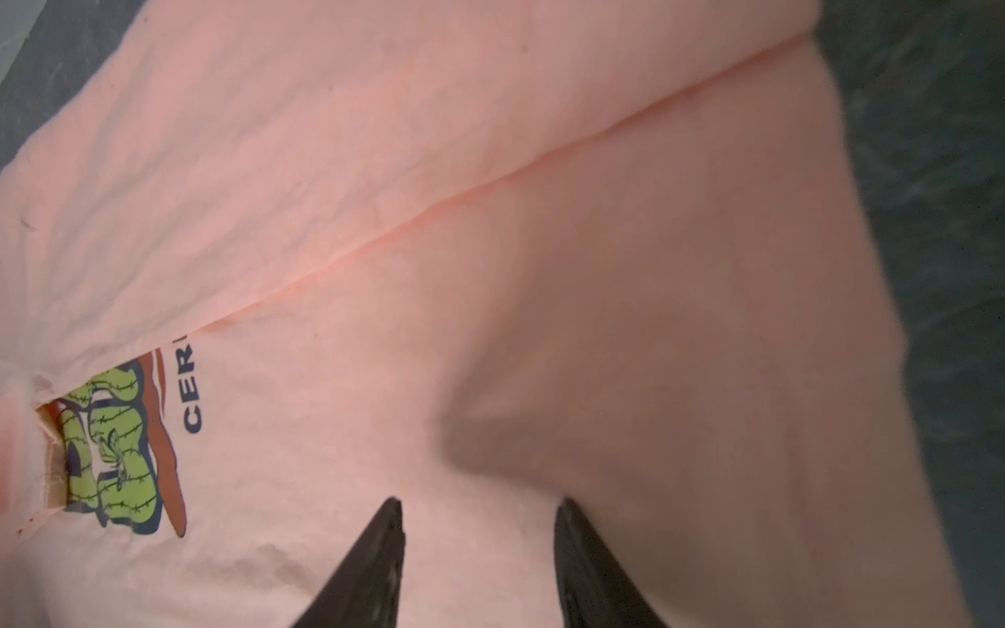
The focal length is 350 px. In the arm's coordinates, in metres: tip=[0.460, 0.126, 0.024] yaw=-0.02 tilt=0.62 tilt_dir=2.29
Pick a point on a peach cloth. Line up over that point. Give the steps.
Peach cloth: pixel (623, 332)
Spot straight below the gripper: (496, 493)
Gap right in the image ≈ 0.036 m
Gap up in the image ≈ 0.046 m
Image right, in the arm's axes = (cos(yaw), sin(yaw)) = (cos(-0.02), sin(-0.02)) = (1.000, -0.020)
Image up, in the arm's axes = (-sin(yaw), cos(yaw)) = (0.020, 1.000)
Move = gap right * image right + gap up * image up = 0.036 * (1.000, -0.020) + 0.046 * (0.020, 1.000) = (0.037, 0.045) m
Goal = tip + move = (0.460, 0.126) + (0.037, 0.045) = (0.497, 0.171) m
Distance to move = sqrt(0.037^2 + 0.045^2) = 0.058 m
Lined up already (within 0.02 m)? 0.058 >= 0.02, so no
